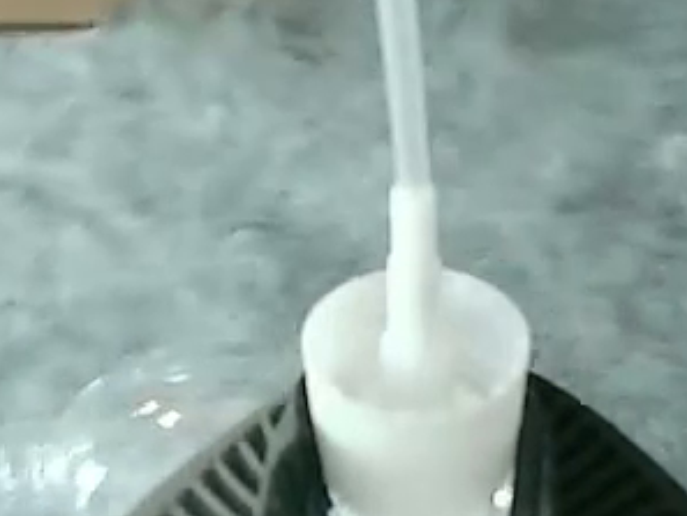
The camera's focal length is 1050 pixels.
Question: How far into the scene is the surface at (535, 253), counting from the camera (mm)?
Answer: 202mm

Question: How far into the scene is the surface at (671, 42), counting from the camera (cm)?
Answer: 18.4cm

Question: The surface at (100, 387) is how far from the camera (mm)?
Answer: 227mm

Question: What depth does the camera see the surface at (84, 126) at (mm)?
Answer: 211mm

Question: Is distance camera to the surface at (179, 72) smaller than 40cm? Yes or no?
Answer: yes

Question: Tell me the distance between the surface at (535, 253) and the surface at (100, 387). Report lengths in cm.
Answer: 9.6cm

